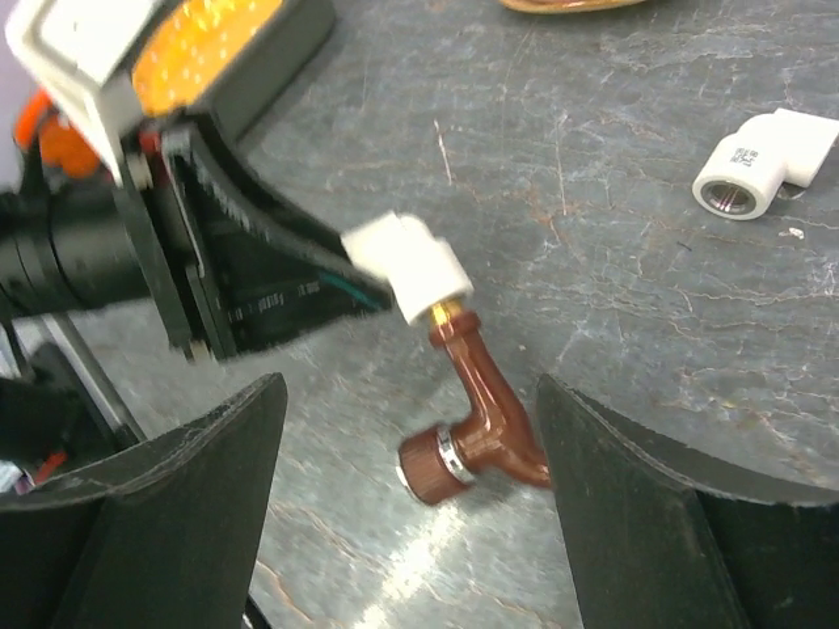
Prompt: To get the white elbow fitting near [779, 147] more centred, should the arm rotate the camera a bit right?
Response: yes

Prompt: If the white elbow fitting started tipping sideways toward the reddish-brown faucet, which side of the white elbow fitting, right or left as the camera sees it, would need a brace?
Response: left

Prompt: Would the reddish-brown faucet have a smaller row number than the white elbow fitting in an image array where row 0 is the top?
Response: no

